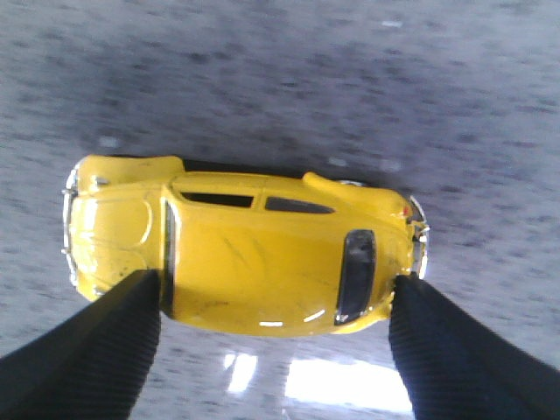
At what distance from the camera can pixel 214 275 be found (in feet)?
0.36

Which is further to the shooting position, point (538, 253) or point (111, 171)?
point (538, 253)

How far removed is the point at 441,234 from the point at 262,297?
6.9cm

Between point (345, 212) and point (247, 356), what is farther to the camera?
point (247, 356)

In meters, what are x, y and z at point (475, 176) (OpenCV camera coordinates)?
(0.064, -0.008, 0.140)

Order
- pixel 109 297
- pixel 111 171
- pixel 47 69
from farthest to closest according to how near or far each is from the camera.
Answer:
pixel 47 69, pixel 111 171, pixel 109 297

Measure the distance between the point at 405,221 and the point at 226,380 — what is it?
3.48 inches

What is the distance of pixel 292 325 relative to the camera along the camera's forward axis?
0.365 feet

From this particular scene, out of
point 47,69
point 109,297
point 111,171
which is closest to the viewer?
point 109,297

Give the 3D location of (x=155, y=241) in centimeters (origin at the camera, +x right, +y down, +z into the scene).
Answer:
(-3.2, 1.1, 11.3)

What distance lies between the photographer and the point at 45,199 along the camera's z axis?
0.489 ft

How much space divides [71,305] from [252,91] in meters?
0.10

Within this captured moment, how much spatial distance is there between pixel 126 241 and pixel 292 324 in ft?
0.16

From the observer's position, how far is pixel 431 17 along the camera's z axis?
0.13 meters

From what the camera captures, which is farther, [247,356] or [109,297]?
[247,356]

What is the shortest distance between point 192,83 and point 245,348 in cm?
9.3

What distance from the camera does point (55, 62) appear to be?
5.56 inches

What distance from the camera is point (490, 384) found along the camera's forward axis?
0.07 meters

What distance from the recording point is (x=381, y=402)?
0.15m

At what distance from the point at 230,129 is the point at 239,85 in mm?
14

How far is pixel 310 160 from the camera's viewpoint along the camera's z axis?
0.14 metres

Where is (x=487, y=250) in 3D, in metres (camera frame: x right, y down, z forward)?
(0.070, 0.017, 0.144)

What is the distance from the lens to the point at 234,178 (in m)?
0.12
